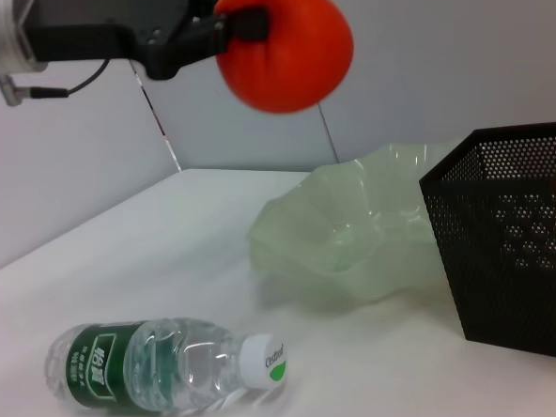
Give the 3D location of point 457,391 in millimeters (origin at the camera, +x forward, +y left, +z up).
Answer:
(314, -99, -100)

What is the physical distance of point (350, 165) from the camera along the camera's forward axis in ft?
1.798

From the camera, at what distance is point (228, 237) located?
644 millimetres

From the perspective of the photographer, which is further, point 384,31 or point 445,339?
point 384,31

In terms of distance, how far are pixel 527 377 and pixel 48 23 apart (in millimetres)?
340

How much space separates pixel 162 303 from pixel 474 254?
0.330 meters

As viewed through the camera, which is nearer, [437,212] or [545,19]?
[437,212]

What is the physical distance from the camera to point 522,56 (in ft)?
1.585

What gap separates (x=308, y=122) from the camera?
2.366 feet

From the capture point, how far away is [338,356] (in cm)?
37.8

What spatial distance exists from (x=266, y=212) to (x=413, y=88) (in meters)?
0.206

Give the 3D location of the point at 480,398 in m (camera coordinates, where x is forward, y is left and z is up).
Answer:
(0.304, -0.107, -0.101)

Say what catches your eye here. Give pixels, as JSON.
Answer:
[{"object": "orange", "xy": [285, 46]}]

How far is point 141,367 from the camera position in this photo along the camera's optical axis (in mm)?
362

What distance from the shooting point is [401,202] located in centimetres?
52.7

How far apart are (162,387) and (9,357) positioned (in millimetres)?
276

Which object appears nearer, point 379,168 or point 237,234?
point 379,168

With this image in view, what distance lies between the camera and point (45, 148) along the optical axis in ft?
2.883
